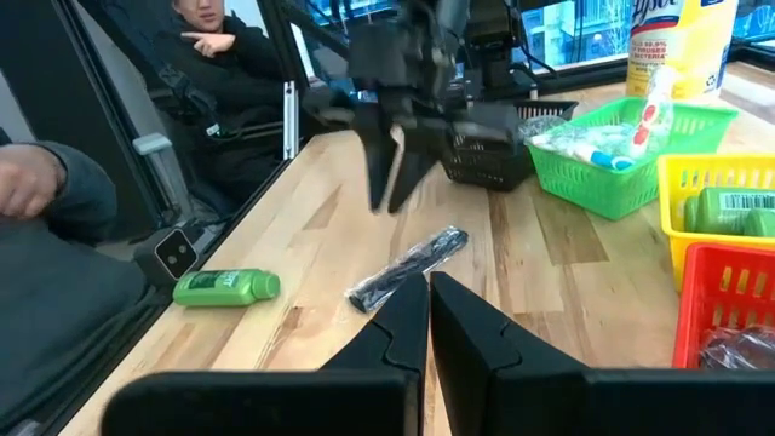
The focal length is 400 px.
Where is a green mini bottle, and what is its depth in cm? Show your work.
Position in the image: (237, 286)
Endpoints: (174, 288), (279, 288)
Span in the image = 279 - 174 = 105 px
Actual span ≈ 9.9 cm
Depth = focal length · actual span / span in the image = 400 · 9.9 / 105 = 37.7 cm
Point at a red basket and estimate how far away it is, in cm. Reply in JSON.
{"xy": [728, 297], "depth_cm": 21.2}
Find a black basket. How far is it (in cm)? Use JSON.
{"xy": [491, 167], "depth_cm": 42.5}
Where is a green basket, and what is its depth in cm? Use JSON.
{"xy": [612, 193], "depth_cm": 33.1}
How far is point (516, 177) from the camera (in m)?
0.42
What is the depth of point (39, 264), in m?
0.55
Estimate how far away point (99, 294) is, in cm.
60.6
